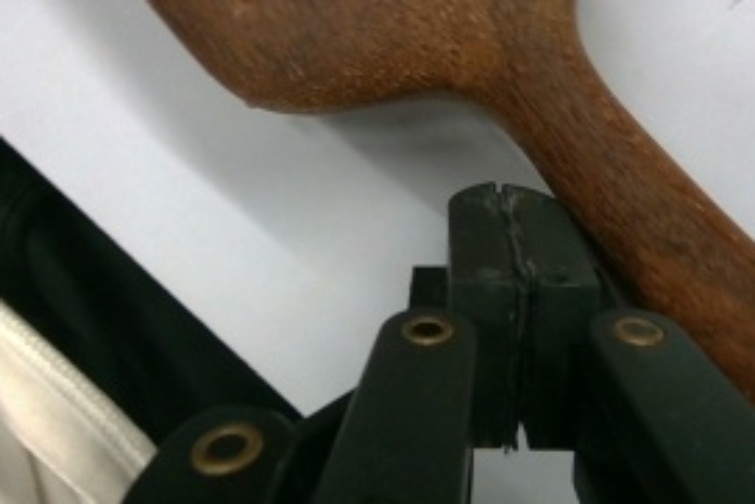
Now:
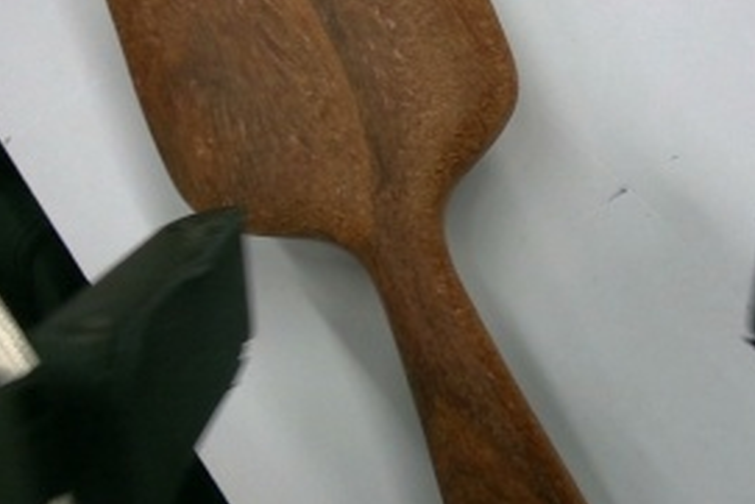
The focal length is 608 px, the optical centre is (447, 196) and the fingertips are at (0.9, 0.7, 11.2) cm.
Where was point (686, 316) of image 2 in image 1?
out of view
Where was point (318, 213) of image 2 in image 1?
[424, 52]
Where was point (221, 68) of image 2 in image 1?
out of view
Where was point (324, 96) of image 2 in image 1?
out of view
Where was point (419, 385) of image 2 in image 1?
[612, 242]
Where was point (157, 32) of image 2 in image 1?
out of view
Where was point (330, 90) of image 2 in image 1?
out of view
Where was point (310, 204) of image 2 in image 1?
[410, 43]
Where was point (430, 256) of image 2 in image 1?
[582, 76]
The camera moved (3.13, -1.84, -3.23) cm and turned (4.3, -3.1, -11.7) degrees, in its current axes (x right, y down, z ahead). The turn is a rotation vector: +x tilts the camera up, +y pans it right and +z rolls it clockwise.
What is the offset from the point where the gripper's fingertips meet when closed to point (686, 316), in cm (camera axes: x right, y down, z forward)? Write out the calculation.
Match in image 1: out of view, so can't triangulate
Depth by eye ≈ 14.8 cm
Right of the camera = (x - centre x) * depth / focal length = (686 - 447) * 14.8 / 608 = 5.8 cm
Down from the camera = (y - centre y) * depth / focal length = (316 - 196) * 14.8 / 608 = 2.9 cm
From the fingertips = (right, down, depth) - fingertips = (5.8, 2.9, 14.8) - (0.9, 0.7, 11.2) = (4.9, 2.2, 3.6) cm
Between the fingers? no
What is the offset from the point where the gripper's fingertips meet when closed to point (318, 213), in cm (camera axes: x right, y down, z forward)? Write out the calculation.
Match in image 1: (424, 52)
Lens distortion: small
Without the rotation = (424, 52) rotated by (-4.3, 3.1, 11.7) degrees = (481, 101)
Shift in x = 481 - 318 = 163 px
Pixels from centre = 481 - 447 = 34 px
Depth = (focal length * move right - pixels from centre * move ahead) / shift = (608 * 3.13 - 34 * (-3.23)) / 163 = (1903.04 - (-109.82)) / 163 = 2012.86 / 163 = 12.3 cm
Right of the camera = (x - centre x) * depth / focal length = (318 - 447) * 12.3 / 608 = -2.6 cm
Down from the camera = (y - centre y) * depth / focal length = (213 - 196) * 12.3 / 608 = 0.3 cm
From the fingertips = (right, down, depth) - fingertips = (-2.6, 0.3, 12.3) - (0.9, 0.7, 11.2) = (-3.5, -0.4, 1.1) cm
Between the fingers? maybe
